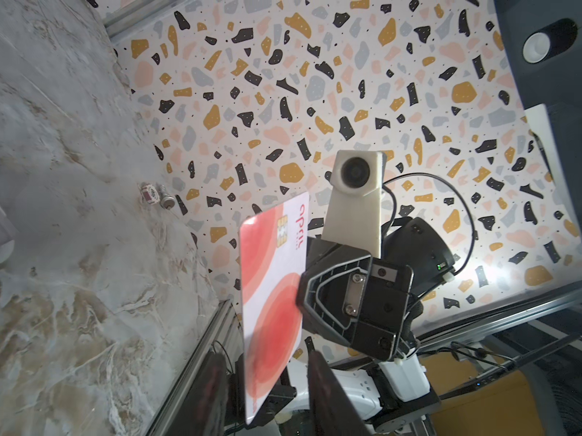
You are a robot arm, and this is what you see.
**Question:** How far back is the spot at pixel [87, 102] relative to the spot at pixel [388, 264], as seen by the camera? Answer in a sentence.
**Answer:** Relative to the spot at pixel [388, 264], the spot at pixel [87, 102] is further back by 0.183 m.

**Question:** How far into the scene is the spot at pixel [58, 87], counting from the camera? Answer in a sentence.
**Answer:** In this image, the depth of the spot at pixel [58, 87] is roughly 0.330 m.

**Question:** between the spot at pixel [64, 63] and the spot at pixel [138, 412] which is further from camera
Answer in a sentence.
**Answer:** Comparing the spot at pixel [64, 63] with the spot at pixel [138, 412], the object at greater depth is the spot at pixel [64, 63].

**Question:** From this vantage point, how far off is the spot at pixel [302, 177]? Answer in a sentence.
**Answer:** The z-distance from the camera to the spot at pixel [302, 177] is 0.688 m.

**Question:** i need the depth for the spot at pixel [510, 96]
Answer in a sentence.
**Answer:** The spot at pixel [510, 96] has a depth from the camera of 0.727 m.

**Question:** The spot at pixel [58, 87] to the spot at pixel [302, 177], how far? Answer in a sentence.
**Answer:** Measured point to point, the spot at pixel [58, 87] and the spot at pixel [302, 177] are 0.515 m apart.

